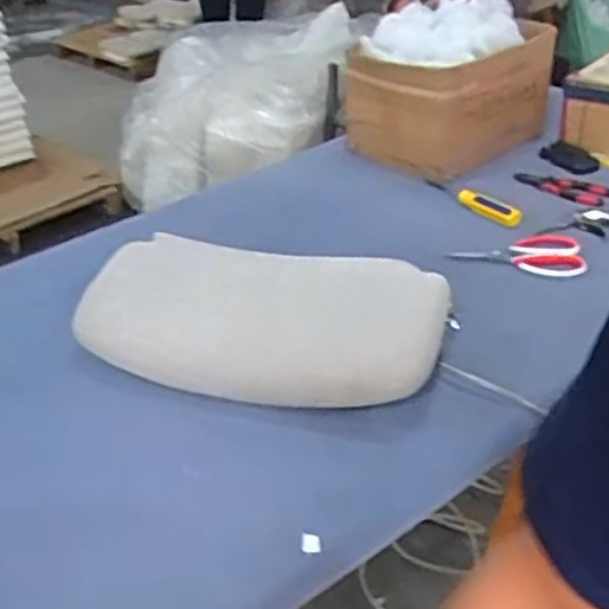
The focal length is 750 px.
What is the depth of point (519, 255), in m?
1.034
